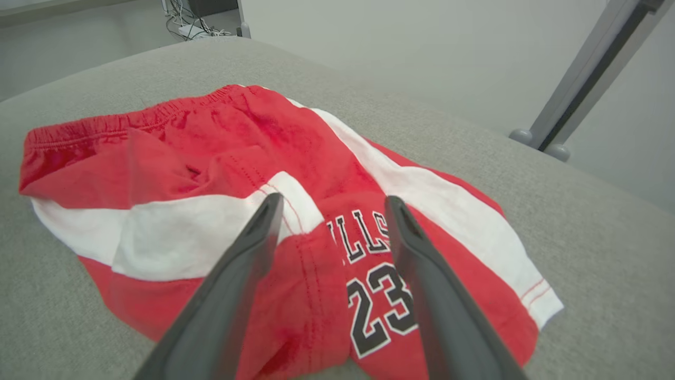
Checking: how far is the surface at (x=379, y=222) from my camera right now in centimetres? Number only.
13.8
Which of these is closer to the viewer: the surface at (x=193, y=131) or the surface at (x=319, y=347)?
surface at (x=319, y=347)
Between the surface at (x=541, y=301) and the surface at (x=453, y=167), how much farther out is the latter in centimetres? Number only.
9.4
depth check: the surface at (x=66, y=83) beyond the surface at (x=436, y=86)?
no
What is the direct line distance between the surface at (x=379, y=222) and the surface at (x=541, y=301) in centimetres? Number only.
9.5
